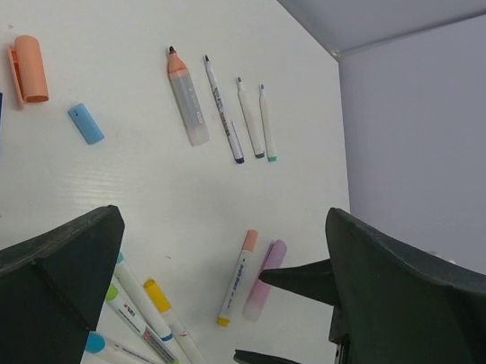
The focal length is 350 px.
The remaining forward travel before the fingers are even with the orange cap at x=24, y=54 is 0.115 m.
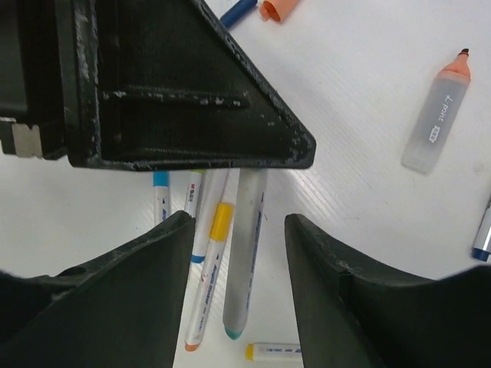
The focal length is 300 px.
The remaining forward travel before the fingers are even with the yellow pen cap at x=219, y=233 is 0.045 m.
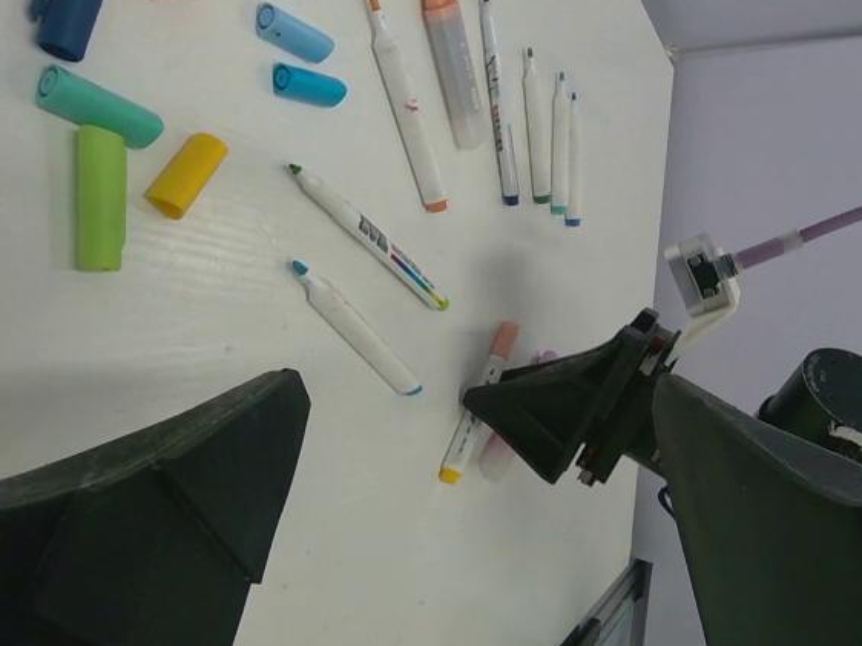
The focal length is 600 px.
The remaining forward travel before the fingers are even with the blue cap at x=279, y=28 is 0.147 m.
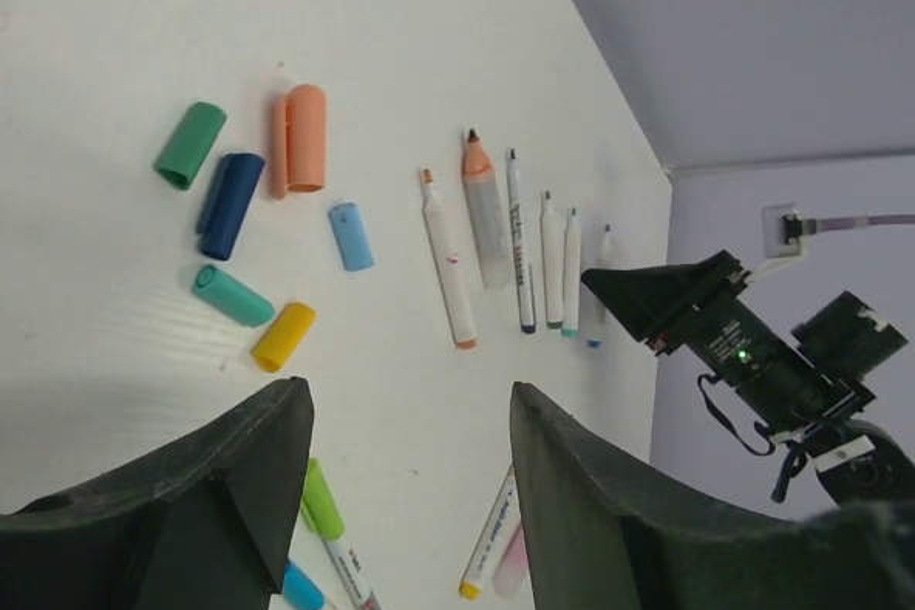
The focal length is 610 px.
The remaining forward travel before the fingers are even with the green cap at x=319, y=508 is 0.023 m.
